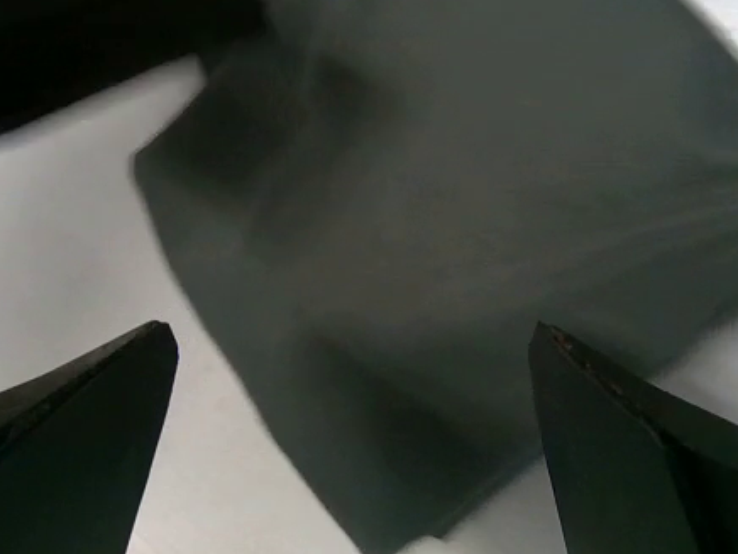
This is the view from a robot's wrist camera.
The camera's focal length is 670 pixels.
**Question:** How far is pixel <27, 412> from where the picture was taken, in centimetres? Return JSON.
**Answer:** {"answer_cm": 9.1}

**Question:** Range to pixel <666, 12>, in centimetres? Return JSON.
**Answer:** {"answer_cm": 19.3}

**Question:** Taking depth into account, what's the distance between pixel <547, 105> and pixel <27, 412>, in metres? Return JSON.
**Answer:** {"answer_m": 0.174}

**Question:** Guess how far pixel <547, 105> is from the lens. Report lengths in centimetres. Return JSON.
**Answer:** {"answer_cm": 21.0}

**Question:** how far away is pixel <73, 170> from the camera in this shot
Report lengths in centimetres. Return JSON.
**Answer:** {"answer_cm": 34.9}

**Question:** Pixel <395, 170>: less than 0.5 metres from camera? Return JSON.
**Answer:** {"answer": true}

